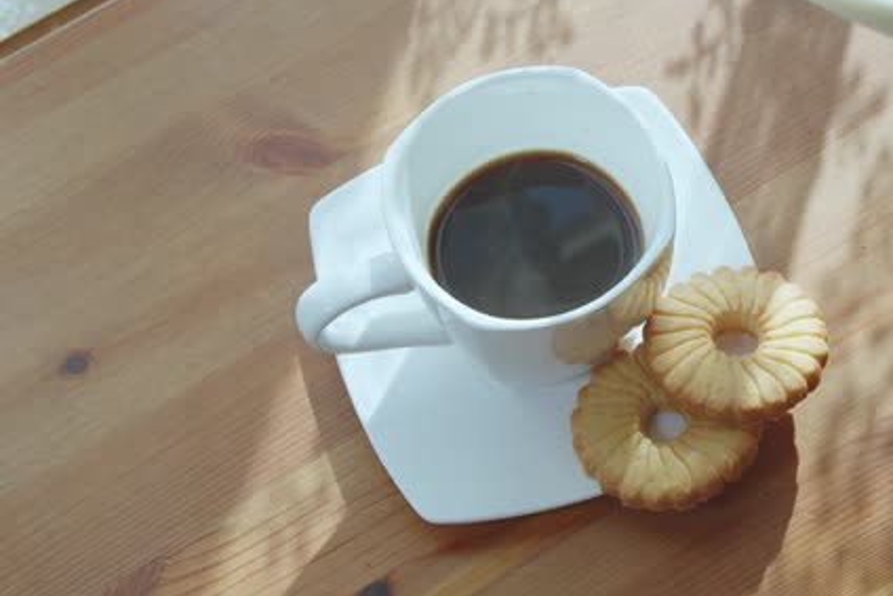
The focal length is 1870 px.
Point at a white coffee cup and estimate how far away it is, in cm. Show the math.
Pixel: (441, 169)
Opposite edges: (327, 350), (639, 118)
Span in the image = sqrt((639 - 327)^2 + (350 - 118)^2) = 389 px
Physical span: about 12.2 cm
Depth = focal length * physical span / span in the image = 1870 * 12.2 / 389 = 58.6 cm
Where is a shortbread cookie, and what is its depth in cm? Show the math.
Pixel: (736, 371)
Opposite edges: (645, 340), (826, 348)
Span in the image = sqrt((826 - 645)^2 + (348 - 340)^2) = 181 px
Physical span: about 5.7 cm
Depth = focal length * physical span / span in the image = 1870 * 5.7 / 181 = 58.9 cm
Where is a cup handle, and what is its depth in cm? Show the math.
Pixel: (378, 319)
Opposite edges: (298, 308), (439, 319)
Span in the image = sqrt((439 - 298)^2 + (319 - 308)^2) = 141 px
Physical span: about 4.4 cm
Depth = focal length * physical span / span in the image = 1870 * 4.4 / 141 = 58.4 cm
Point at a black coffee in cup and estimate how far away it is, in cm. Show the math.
Pixel: (533, 236)
Opposite edges: (428, 251), (637, 220)
Span in the image = sqrt((637 - 428)^2 + (251 - 220)^2) = 211 px
Physical span: about 6.9 cm
Depth = focal length * physical span / span in the image = 1870 * 6.9 / 211 = 61.2 cm
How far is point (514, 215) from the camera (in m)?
0.613
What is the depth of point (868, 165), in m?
0.656
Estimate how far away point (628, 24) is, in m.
0.678
